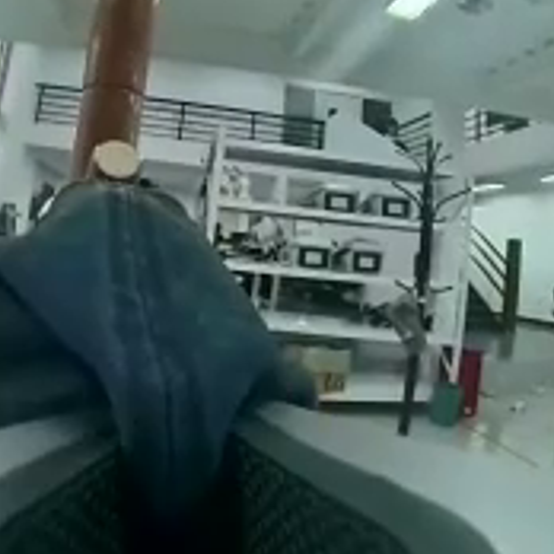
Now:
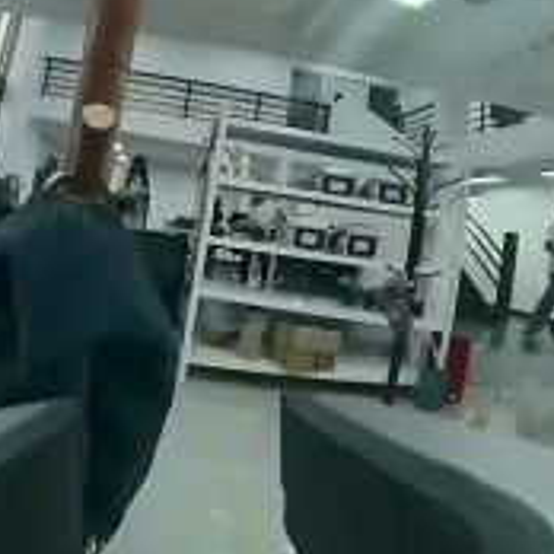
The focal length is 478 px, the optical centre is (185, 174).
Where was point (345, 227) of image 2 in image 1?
[349, 244]
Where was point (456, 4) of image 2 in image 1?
[452, 13]
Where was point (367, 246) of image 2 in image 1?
[372, 262]
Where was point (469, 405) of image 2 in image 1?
[483, 419]
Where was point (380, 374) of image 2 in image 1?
[394, 392]
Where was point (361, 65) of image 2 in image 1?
[355, 79]
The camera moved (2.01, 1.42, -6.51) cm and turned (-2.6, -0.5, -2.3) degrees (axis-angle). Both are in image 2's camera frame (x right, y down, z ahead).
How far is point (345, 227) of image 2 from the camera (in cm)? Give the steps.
Match in image 1: (349, 244)
Lens distortion: too large to triangulate
Depth by eye ≈ 351.1 cm
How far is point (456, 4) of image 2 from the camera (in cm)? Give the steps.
Match in image 1: (452, 13)
Lens distortion: too large to triangulate
Depth by eye ≈ 304.3 cm
